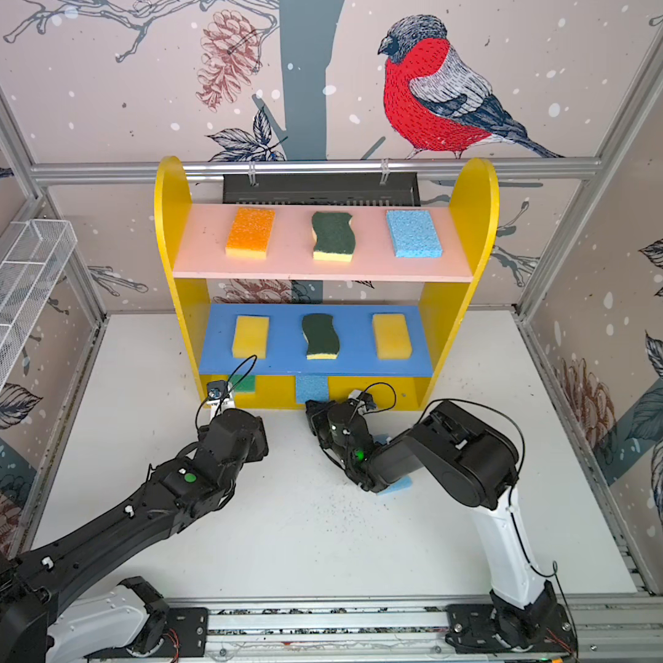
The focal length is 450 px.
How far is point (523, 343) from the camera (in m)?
1.167
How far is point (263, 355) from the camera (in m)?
0.933
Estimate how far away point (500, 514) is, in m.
0.582
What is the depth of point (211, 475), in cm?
61.7
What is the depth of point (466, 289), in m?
0.746
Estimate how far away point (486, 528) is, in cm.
58.8
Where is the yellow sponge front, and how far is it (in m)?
(393, 339), 0.962 m
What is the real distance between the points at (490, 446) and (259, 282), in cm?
78.3
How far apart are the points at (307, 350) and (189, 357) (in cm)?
24.3
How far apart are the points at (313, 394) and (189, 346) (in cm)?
31.7
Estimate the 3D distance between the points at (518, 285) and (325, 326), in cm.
61.2
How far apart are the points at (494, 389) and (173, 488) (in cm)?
80.9
